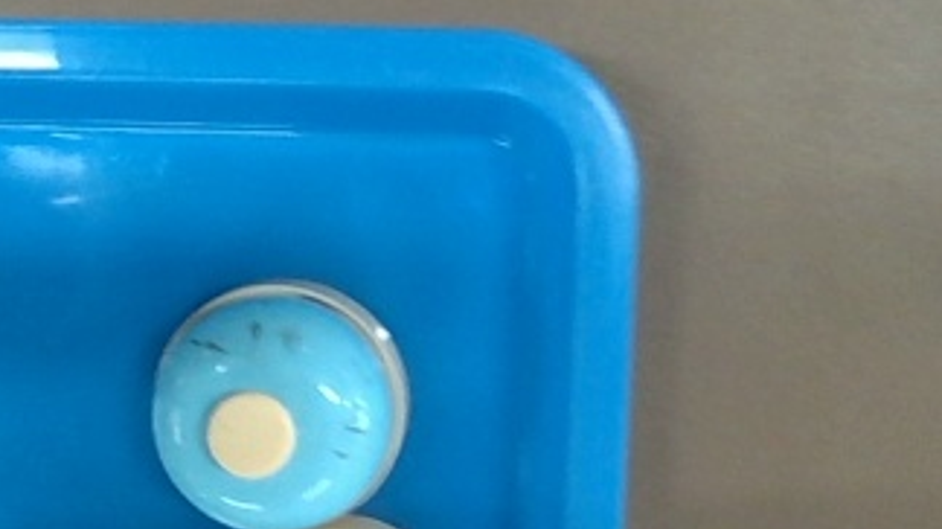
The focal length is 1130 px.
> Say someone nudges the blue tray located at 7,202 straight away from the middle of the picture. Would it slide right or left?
left
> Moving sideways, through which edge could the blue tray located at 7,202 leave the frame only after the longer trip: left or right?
right
